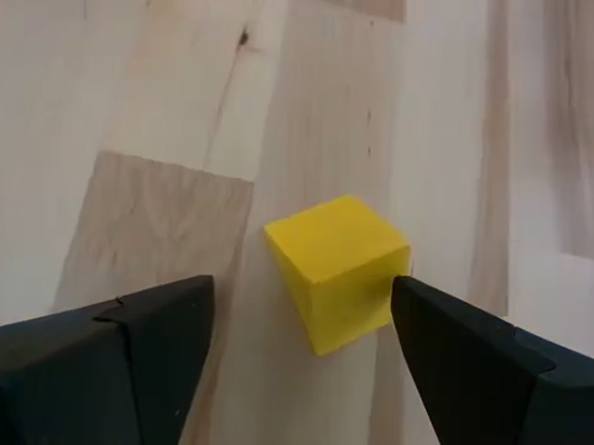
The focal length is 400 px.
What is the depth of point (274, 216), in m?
0.12
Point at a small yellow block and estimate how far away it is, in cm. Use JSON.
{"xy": [339, 249], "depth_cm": 10.5}
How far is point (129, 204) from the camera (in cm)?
11.2
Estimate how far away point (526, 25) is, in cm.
15.6
